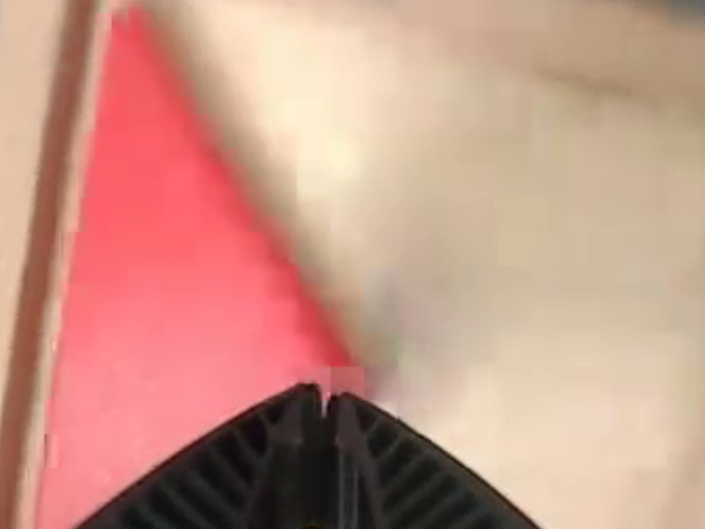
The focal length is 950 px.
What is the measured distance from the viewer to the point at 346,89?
0.483 ft

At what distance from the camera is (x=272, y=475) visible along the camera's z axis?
0.109 metres

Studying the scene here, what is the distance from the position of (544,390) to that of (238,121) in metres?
0.065

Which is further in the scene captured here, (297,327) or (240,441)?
(297,327)

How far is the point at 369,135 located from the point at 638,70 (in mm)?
41

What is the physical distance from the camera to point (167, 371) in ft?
0.540

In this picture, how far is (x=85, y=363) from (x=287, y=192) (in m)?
0.048

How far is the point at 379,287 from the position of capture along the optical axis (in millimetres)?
154

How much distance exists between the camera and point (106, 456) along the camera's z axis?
172 millimetres

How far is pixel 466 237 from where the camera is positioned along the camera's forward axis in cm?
14.9

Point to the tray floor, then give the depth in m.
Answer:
(575, 245), 0.145 m

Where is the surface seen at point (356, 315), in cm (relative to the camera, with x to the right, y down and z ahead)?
(0.1, 0.8, 15.6)

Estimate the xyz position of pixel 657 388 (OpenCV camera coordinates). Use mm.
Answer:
(47, 19, 148)

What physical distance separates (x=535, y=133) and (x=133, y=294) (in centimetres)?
7.2

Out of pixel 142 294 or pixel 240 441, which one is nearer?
pixel 240 441

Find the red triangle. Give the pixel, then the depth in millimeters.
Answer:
(165,331), 163 millimeters

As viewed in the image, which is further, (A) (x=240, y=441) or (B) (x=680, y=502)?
(B) (x=680, y=502)

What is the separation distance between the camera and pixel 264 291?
6.18 inches

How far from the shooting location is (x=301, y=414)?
116 mm
